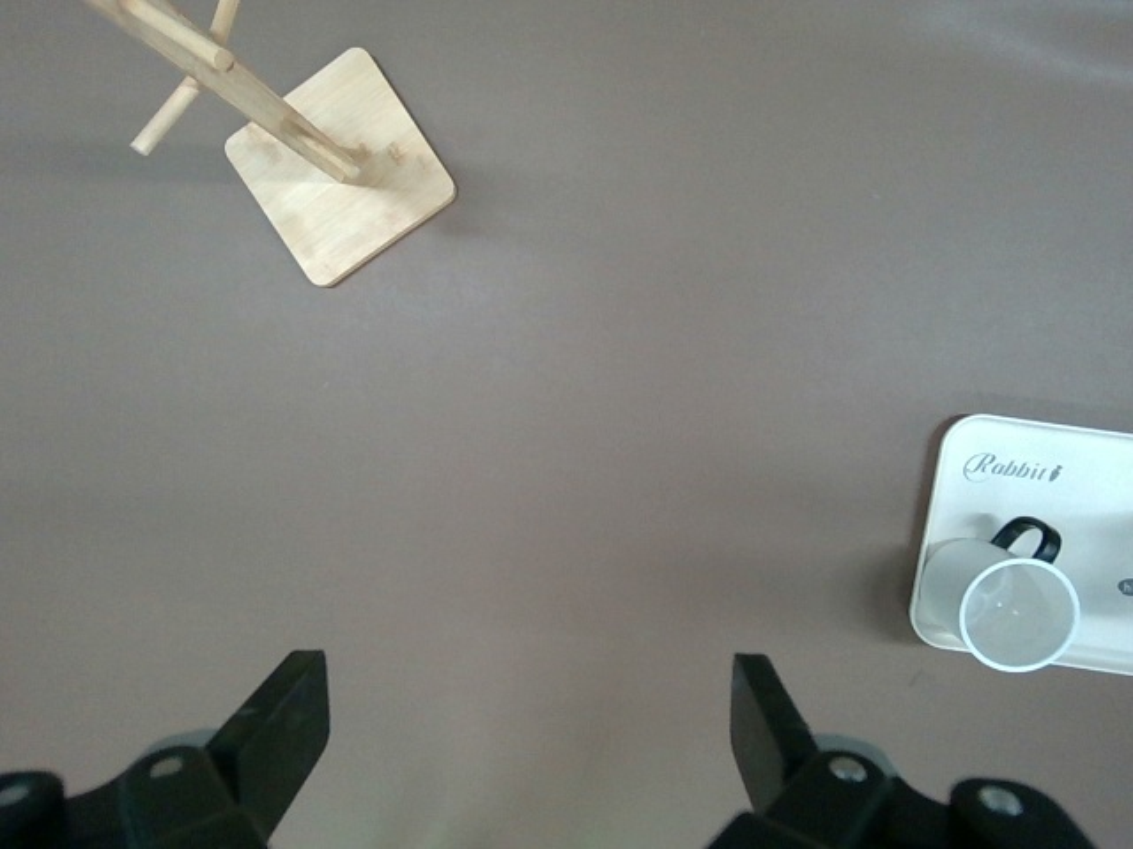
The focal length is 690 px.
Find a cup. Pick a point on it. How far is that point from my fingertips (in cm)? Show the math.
Where the fingertips would meet: pixel (529, 691), depth: about 16.4 cm
Cup: pixel (1009, 605), depth: about 62.8 cm
Forward = object depth - fingertip depth = 62.8 - 16.4 = 46.4 cm
Right of the fingertips: about 41.5 cm
Down from the fingertips: about 9.8 cm
Total distance = sqrt(forward^2 + right^2 + down^2) = sqrt(46.4^2 + 41.5^2 + 9.8^2) = 63.0 cm
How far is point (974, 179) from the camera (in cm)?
60.8
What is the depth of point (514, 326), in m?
0.638
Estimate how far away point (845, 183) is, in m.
0.614
